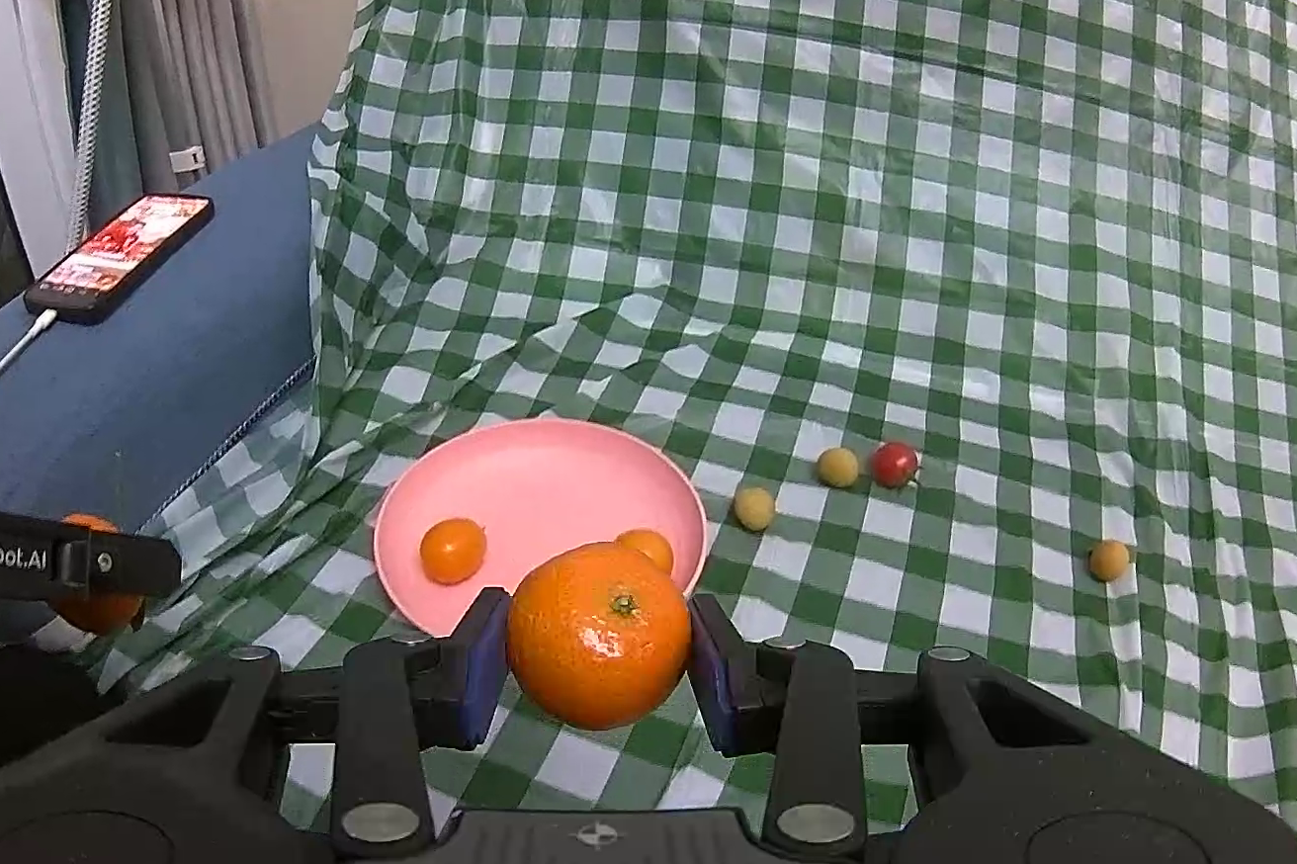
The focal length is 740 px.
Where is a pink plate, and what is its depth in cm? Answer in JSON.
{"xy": [545, 483], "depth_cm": 48.8}
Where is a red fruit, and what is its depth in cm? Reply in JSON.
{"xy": [896, 462], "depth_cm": 47.8}
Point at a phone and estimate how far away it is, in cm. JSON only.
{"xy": [89, 283], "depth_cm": 39.3}
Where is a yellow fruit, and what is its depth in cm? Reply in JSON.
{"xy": [835, 466], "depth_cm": 48.5}
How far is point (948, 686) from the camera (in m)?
0.08
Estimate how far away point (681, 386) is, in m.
0.57
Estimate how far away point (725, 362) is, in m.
0.60
